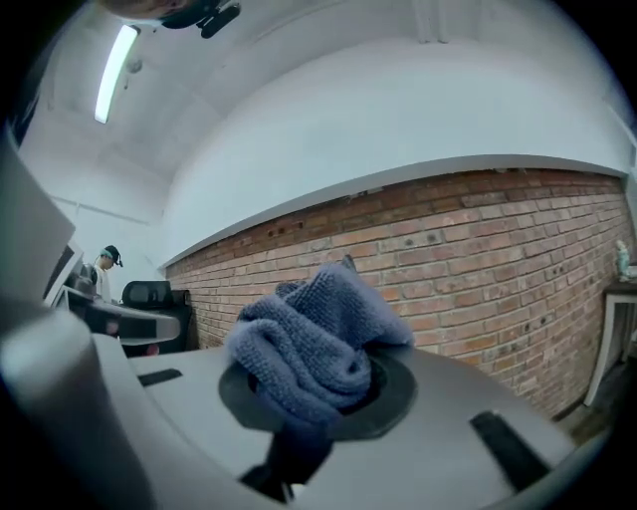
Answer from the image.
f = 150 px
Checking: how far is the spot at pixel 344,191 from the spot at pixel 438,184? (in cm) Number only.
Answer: 38.9
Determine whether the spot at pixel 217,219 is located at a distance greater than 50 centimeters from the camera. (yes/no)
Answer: yes
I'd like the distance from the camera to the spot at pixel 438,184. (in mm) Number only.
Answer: 485
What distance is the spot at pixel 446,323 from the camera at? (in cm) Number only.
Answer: 41.3
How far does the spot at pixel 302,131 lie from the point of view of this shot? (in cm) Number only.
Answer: 63.5
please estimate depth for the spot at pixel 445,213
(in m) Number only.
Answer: 0.466
